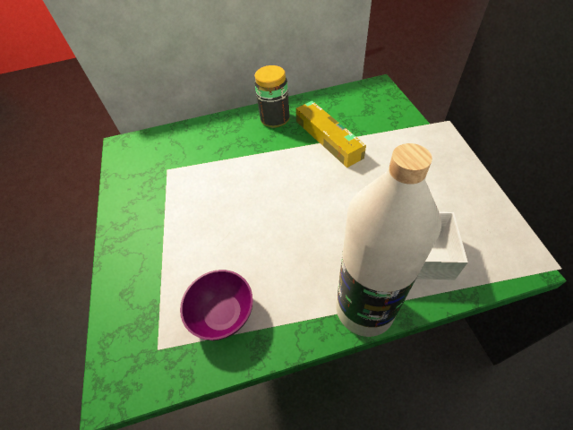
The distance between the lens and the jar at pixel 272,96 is seventy-one centimetres.
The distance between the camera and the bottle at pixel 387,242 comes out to thirty centimetres.
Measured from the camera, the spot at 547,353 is one hundred nineteen centimetres away.
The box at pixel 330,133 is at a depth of seventy centimetres.
